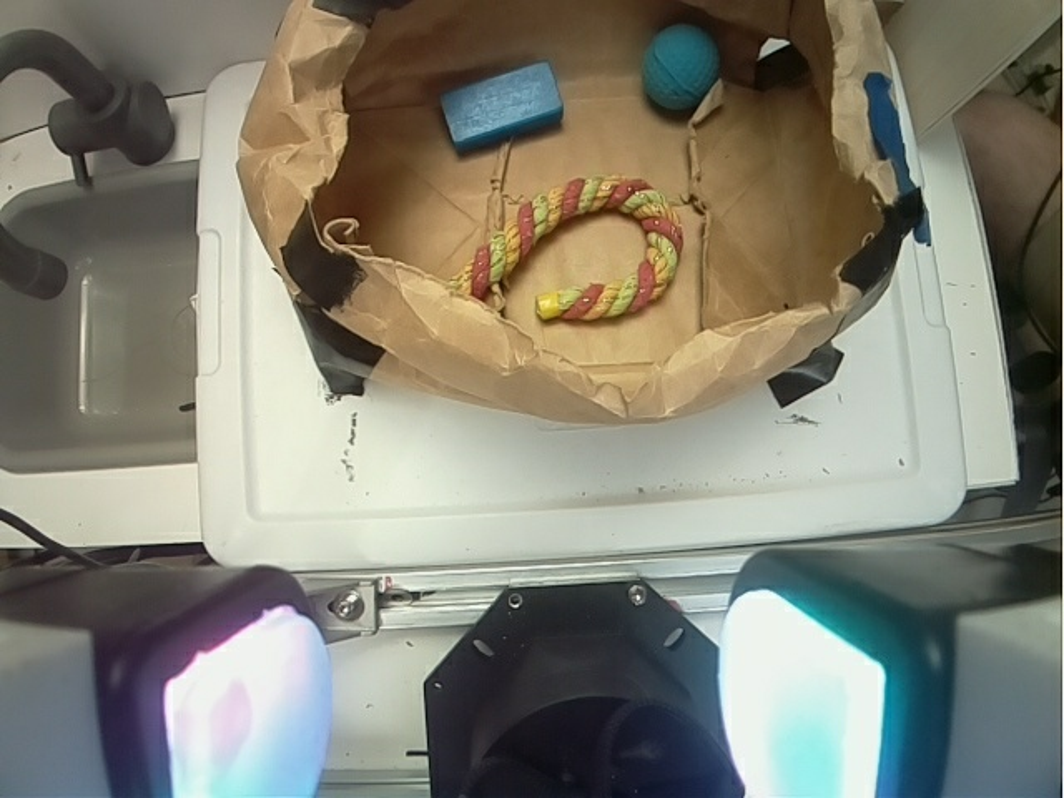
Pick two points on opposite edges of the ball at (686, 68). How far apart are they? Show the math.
True size ~ 3.8 cm
Edges: (642, 68), (719, 68)
Size in the image = 719 - 642 = 77 px
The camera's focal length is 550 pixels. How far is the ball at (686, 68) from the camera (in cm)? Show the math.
Distance from the camera = focal length * true size / size in the image = 550 * 3.8 / 77 = 27.1 cm
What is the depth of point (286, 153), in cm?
18.5
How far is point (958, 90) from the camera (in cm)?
25.1
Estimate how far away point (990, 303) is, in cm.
28.5
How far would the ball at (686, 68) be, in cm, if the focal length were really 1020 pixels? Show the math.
Distance from the camera = focal length * true size / size in the image = 1020 * 3.8 / 77 = 50.3 cm
